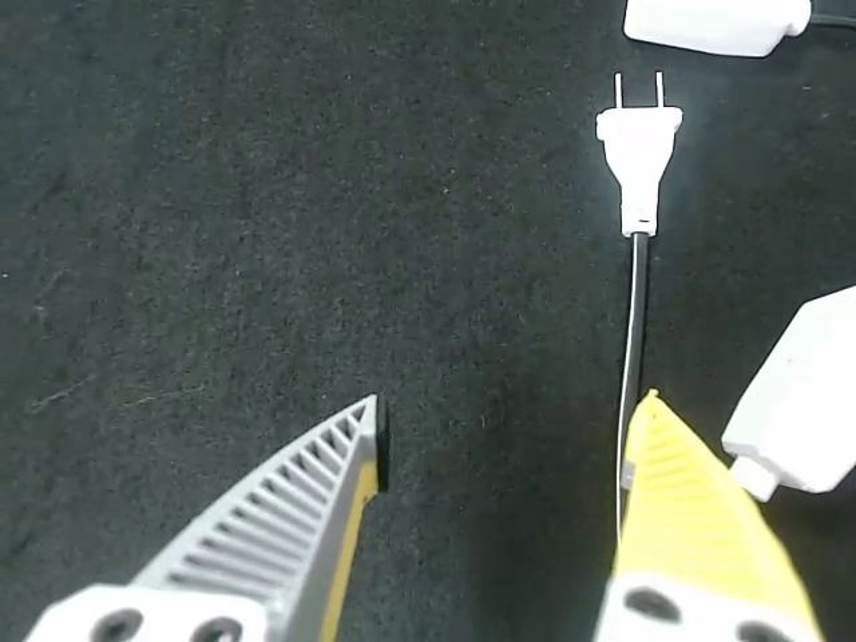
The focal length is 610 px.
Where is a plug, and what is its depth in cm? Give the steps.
Position in the image: (637, 134)
Endpoints: (605, 153), (672, 153)
Apparent size = 672 - 605 = 67 px
Actual size ≈ 2.0 cm
Distance from the camera = focal length · actual size / apparent size = 610 · 2.0 / 67 = 18.2 cm
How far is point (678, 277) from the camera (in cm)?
18.0
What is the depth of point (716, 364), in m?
0.17
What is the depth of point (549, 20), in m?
0.21
